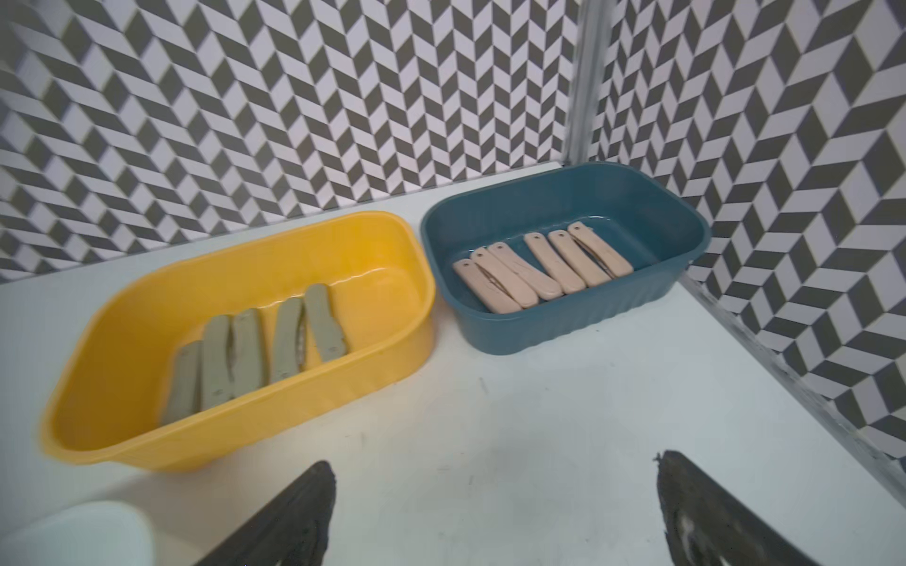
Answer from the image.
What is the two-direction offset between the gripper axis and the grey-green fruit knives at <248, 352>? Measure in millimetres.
194 to the left, then 83 down
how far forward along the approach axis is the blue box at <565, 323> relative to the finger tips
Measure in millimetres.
162
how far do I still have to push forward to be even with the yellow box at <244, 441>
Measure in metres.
0.09
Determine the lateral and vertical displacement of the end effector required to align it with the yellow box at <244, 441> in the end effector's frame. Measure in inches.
6 to the left, then 4 down
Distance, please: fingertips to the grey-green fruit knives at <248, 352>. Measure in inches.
11
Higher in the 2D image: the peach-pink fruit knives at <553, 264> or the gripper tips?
the peach-pink fruit knives at <553, 264>
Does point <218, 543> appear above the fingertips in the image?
no
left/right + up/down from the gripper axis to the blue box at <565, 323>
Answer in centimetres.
8 to the right, then 5 down
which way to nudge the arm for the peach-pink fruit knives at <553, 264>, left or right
right
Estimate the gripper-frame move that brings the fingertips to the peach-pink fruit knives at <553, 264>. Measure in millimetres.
89 to the right, then 38 down, then 244 forward
